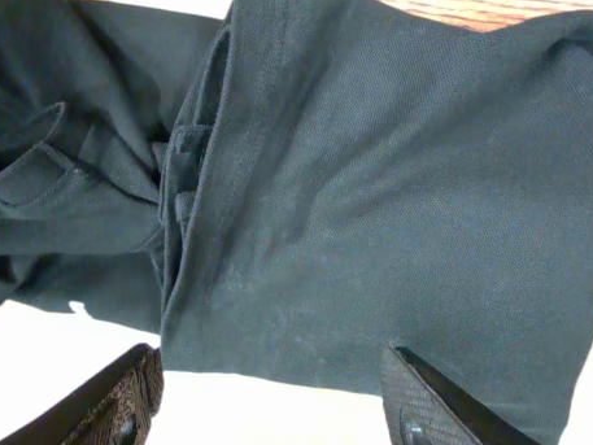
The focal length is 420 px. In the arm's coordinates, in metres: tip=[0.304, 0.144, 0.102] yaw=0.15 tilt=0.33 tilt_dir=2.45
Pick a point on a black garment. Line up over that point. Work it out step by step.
Black garment: at (380, 196)
Spot straight below the gripper: (319, 253)
Error right in the picture ≈ 0.024 m
Error up in the picture ≈ 0.026 m
Picture right, in the arm's axes = (cos(yaw), sin(yaw)) = (cos(0.15), sin(0.15)) = (0.989, 0.149)
Picture up, in the arm's axes = (-sin(yaw), cos(yaw)) = (-0.149, 0.989)
Move = error right · picture right + error up · picture up = 0.024 · (0.989, 0.149) + 0.026 · (-0.149, 0.989) = (0.020, 0.029) m
New position = tip + move = (0.304, 0.144) + (0.020, 0.029) = (0.324, 0.173) m
Distance to move = √(0.020² + 0.029²) = 0.035 m
Lined up before moving (within 0.02 m)? 0.035 ≥ 0.02, so no
